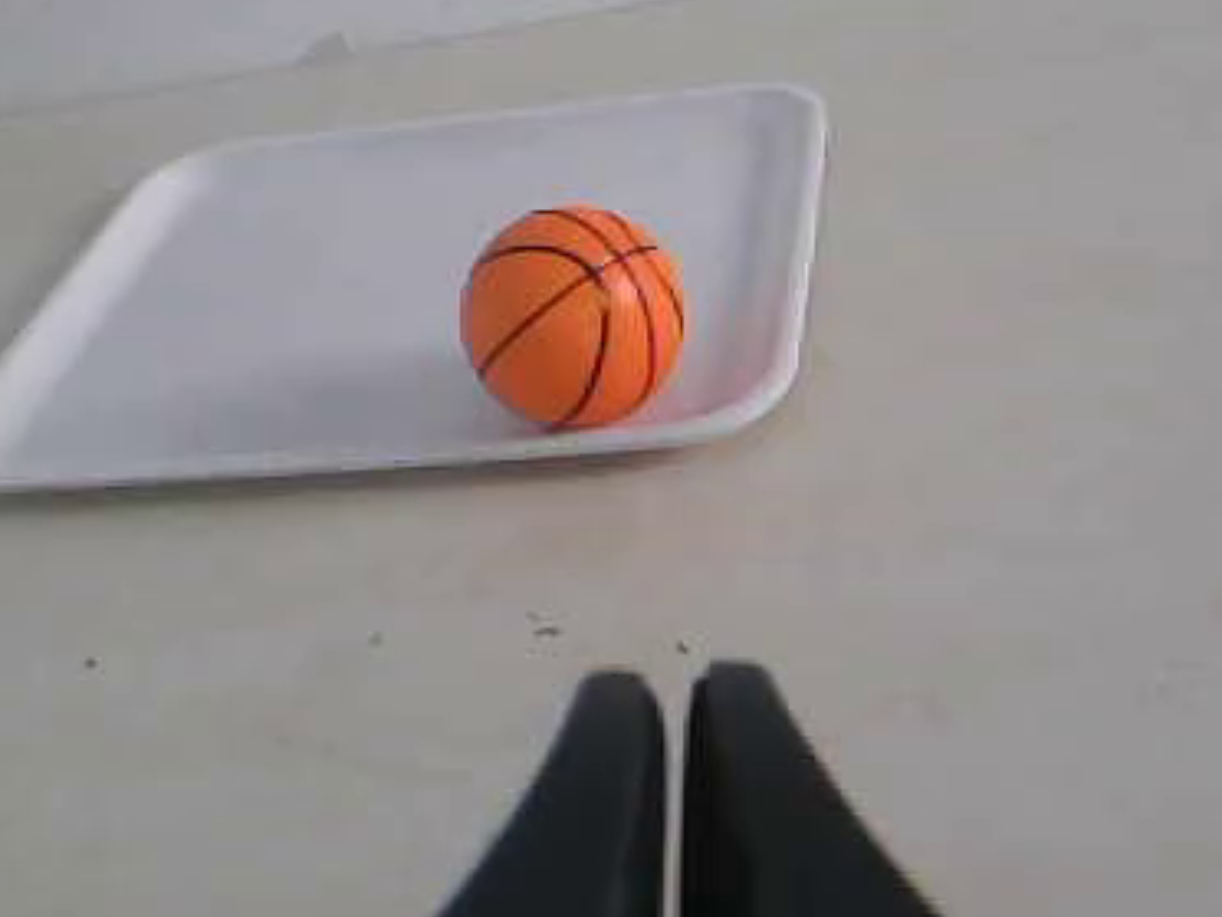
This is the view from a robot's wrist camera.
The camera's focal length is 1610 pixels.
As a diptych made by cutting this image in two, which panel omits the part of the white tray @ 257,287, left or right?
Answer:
right
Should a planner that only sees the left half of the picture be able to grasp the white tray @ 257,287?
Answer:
yes
